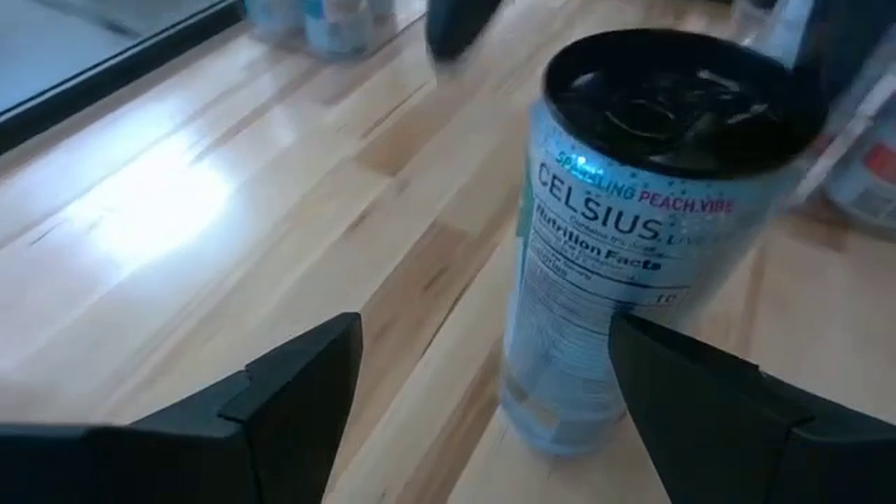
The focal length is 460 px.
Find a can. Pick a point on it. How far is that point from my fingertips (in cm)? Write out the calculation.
Where the fingertips would meet: at (493, 335), depth ≈ 11.0 cm
Can: at (616, 238), depth ≈ 9.7 cm
Ahead = object depth − fingertip depth = 9.7 − 11.0 = -1.3 cm
Right of the fingertips ≈ 2.5 cm
Down from the fingertips ≈ -2.3 cm
Straight-line distance = √(ahead² + right² + down²) = √((-1.3)² + 2.5² + (-2.3)²) = 3.6 cm
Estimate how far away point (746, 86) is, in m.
0.097
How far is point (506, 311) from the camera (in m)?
0.243
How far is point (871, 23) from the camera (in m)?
0.073
